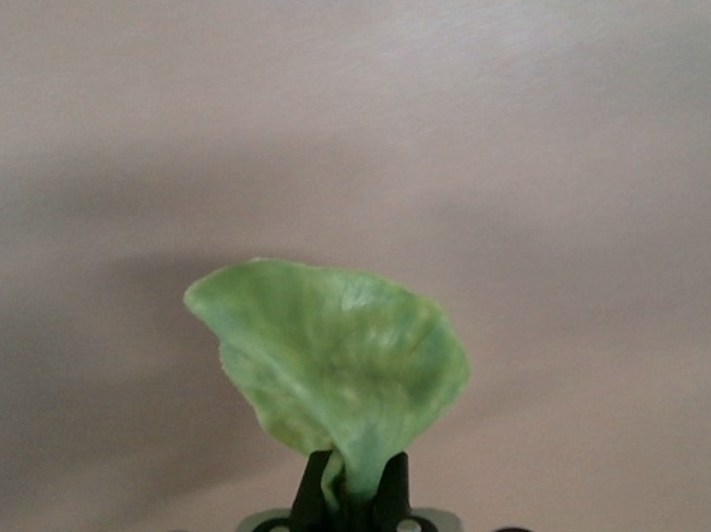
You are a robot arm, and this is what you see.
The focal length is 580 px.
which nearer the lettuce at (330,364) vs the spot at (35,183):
the lettuce at (330,364)
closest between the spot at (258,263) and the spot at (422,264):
the spot at (258,263)
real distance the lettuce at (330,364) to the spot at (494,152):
0.135 metres
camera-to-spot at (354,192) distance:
0.236 metres
